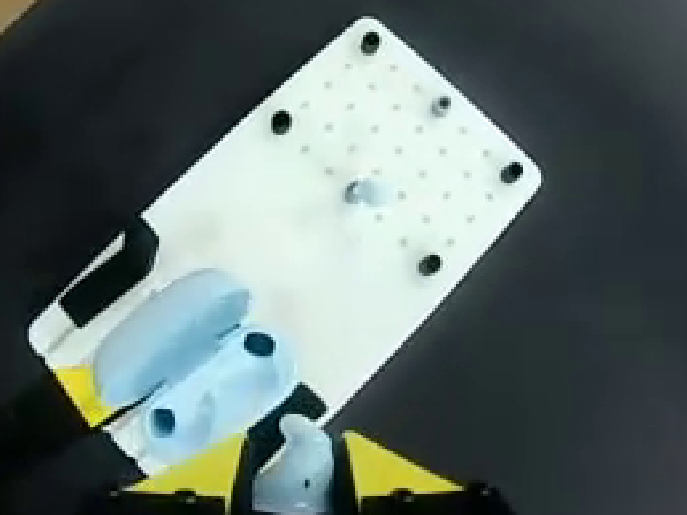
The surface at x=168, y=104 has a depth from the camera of 0.329 meters.
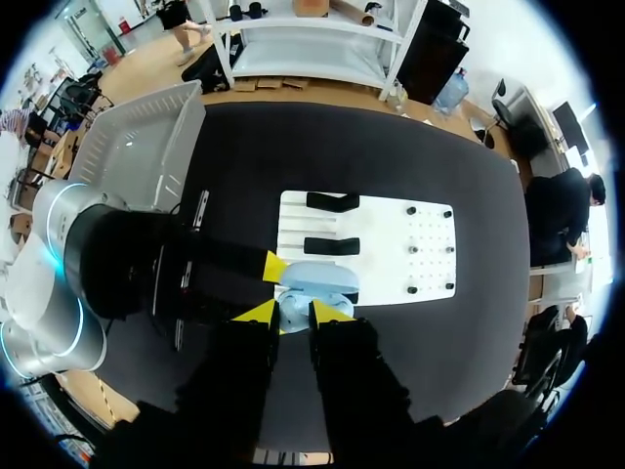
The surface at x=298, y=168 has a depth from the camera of 0.306 meters.
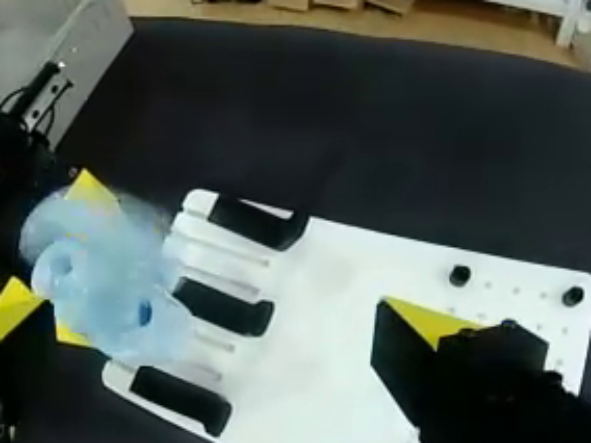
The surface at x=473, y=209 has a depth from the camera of 0.284 meters.
